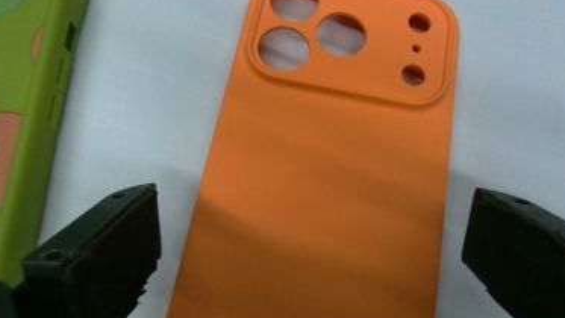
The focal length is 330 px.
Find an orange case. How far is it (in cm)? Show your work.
Position in the image: (308, 274)
Edges: (206, 165), (446, 186)
Apparent span = √((446 - 206)² + (186 - 165)²) = 241 px
Real span ≈ 7.5 cm
Depth = focal length × real span / apparent span = 330 × 7.5 / 241 = 10.3 cm
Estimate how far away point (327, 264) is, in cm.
9.8
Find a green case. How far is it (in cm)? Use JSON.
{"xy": [18, 24], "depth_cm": 11.0}
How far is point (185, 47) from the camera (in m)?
0.120
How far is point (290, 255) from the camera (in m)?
0.098
